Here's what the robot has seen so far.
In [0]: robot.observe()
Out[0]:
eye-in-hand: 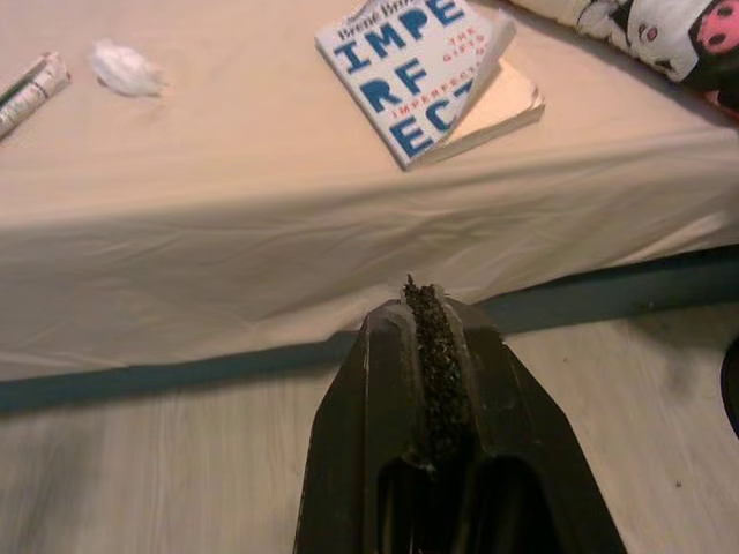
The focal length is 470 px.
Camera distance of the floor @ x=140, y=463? About 69.5 centimeters.
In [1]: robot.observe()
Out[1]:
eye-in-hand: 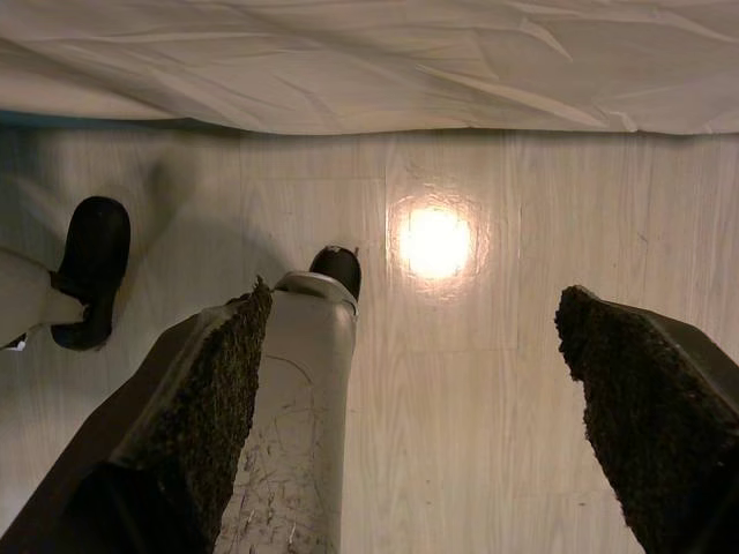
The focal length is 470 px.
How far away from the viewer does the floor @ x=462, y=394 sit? About 67.5 centimeters.
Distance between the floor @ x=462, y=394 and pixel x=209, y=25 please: About 57.6 centimeters.
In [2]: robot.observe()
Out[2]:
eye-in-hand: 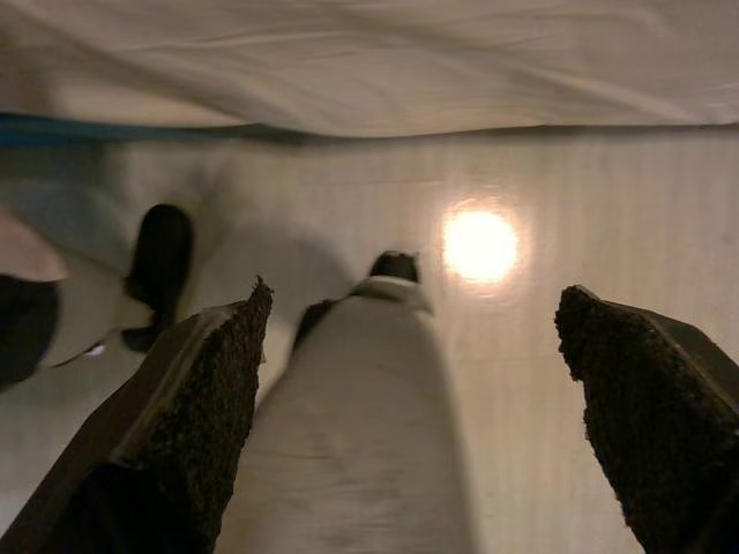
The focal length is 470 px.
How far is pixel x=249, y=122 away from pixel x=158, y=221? About 29.8 centimeters.
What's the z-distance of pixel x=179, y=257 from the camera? About 60.3 centimeters.
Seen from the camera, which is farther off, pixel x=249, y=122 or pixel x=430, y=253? Pixel x=430, y=253.
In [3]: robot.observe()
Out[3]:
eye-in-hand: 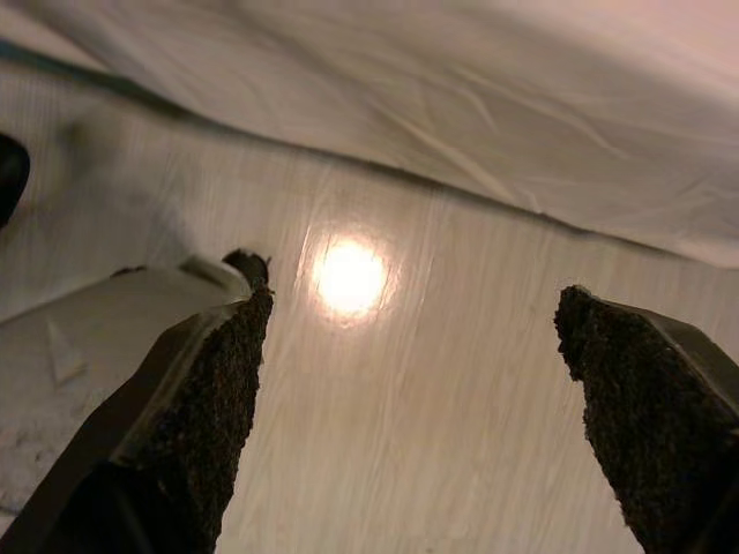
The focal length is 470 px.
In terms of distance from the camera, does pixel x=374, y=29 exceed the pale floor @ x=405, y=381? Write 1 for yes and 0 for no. 0
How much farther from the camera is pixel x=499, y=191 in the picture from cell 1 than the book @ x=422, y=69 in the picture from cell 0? 23.9 centimeters.
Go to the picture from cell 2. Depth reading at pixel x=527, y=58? About 27.0 centimeters.
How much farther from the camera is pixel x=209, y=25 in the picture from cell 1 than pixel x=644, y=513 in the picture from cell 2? 16.4 centimeters.
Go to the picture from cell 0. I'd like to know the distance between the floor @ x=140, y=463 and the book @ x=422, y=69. About 67.6 centimeters.
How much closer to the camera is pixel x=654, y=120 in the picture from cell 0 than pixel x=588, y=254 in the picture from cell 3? 33.9 centimeters.
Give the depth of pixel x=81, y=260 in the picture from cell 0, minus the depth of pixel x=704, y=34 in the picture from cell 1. 10.7 centimeters.
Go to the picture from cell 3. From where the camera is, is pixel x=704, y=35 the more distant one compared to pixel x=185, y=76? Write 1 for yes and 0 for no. 0
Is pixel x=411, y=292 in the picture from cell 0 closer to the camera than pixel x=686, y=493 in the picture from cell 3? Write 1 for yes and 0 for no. 0
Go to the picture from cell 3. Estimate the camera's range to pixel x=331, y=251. About 64.9 centimeters.
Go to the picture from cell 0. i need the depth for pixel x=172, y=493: About 67.4 centimeters.
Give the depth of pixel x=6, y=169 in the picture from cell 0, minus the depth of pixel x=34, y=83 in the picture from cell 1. 5.9 centimeters.
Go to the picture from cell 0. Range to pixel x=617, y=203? About 43.2 centimeters.
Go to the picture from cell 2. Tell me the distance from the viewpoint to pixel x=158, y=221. About 59.4 centimeters.
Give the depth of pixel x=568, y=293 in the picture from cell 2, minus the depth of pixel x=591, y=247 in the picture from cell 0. -37.6 centimeters.
